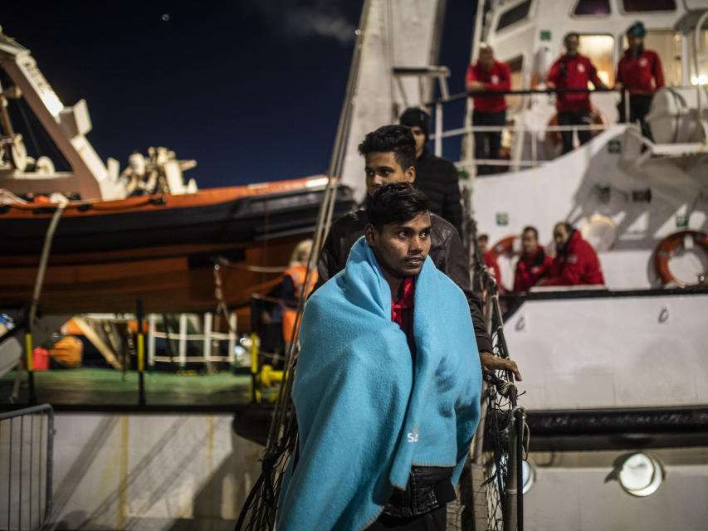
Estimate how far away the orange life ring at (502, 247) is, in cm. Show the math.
Opposite edges: (490, 251), (516, 251)
Real span ≈ 30.1 cm
Span in pixels = 516 − 490 = 26 px
Focal length ≈ 570 px
Depth = focal length × real span ÷ span in pixels = 570 × 30.1 ÷ 26 = 659.9 cm
